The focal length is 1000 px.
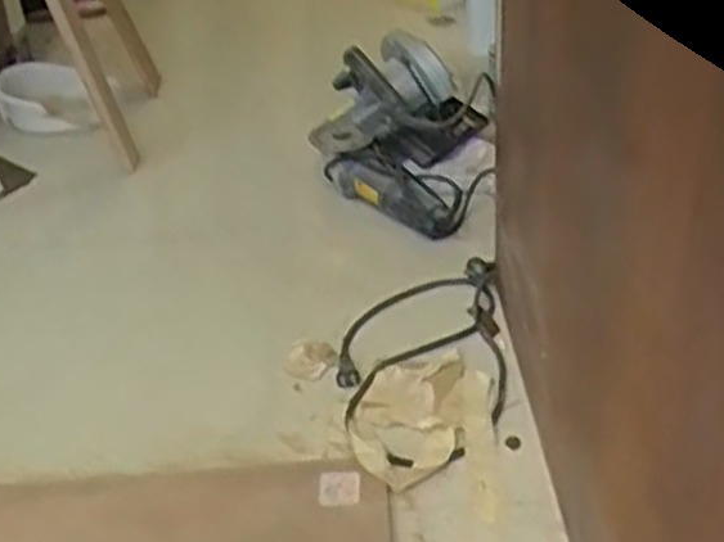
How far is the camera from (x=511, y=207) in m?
1.106

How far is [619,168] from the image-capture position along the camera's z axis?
664 millimetres

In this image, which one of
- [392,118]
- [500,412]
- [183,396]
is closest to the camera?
[500,412]

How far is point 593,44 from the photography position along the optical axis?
0.684 metres

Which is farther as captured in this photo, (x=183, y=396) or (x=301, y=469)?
(x=183, y=396)

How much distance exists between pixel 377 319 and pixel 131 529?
40.8 centimetres

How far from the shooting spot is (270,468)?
103.4cm

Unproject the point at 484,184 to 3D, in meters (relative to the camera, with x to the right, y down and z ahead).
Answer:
(0.169, -0.120, 1.396)

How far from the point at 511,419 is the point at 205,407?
75.7 centimetres

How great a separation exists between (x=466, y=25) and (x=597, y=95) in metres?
1.415

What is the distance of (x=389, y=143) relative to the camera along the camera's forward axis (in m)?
1.483

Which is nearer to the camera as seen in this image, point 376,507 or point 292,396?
point 376,507

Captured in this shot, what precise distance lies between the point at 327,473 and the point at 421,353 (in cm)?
21.6

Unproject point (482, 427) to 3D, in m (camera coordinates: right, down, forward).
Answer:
(0.128, 0.166, 1.068)

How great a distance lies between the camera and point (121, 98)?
1639mm

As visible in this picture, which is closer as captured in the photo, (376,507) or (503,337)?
(376,507)

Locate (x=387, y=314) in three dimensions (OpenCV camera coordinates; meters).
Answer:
(0.032, 0.053, 1.243)

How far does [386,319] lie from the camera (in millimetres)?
1237

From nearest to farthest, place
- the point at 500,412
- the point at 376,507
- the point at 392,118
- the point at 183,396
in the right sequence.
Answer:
the point at 376,507
the point at 500,412
the point at 392,118
the point at 183,396

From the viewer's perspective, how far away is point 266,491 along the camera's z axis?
1008 millimetres

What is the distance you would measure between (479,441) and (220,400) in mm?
756

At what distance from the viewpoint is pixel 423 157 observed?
1.539m

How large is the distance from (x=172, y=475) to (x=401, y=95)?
2.239ft
